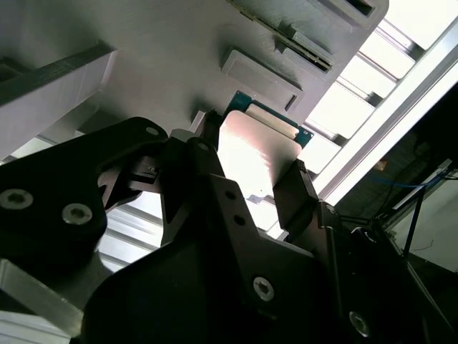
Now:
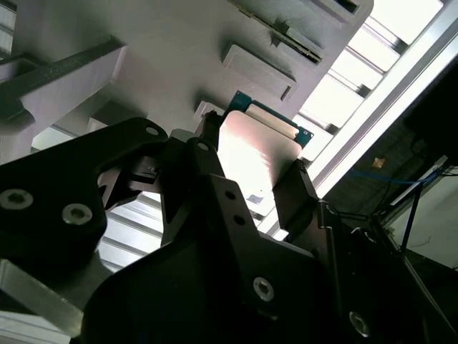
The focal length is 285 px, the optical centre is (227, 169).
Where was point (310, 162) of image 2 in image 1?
[318, 173]
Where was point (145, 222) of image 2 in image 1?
[139, 237]
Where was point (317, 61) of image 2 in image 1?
[326, 69]
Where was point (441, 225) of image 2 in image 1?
[444, 229]
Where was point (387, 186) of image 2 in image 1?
[389, 189]
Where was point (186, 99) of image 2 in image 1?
[182, 109]
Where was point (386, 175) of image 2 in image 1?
[388, 178]
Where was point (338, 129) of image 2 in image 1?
[347, 140]
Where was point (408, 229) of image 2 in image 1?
[411, 233]
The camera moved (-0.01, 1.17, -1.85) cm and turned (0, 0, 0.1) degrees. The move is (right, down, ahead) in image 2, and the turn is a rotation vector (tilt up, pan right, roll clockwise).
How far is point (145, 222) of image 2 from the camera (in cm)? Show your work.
Same point in image 1: (139, 237)
Lens distortion: small
Without the rotation = (139, 237) rotated by (0, 0, -0.1) degrees = (139, 237)
Shift in y = 237 - 222 = 15 px
Pixels from centre = 237 - 169 = 68 px
Depth = (focal length * move down - pixels from centre * move ahead) / shift = (285 * 1.17 - 68 * (-1.85)) / 15 = (333.45 - (-125.8)) / 15 = 459.25 / 15 = 30.6 cm
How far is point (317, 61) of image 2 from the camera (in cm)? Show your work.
Same point in image 1: (326, 69)
Lens distortion: small
Without the rotation = (326, 69) rotated by (0, 0, -0.1) degrees = (326, 69)
Shift in x = 326 - 317 = 9 px, too small to triangulate
Depth by eye: about 19.2 cm
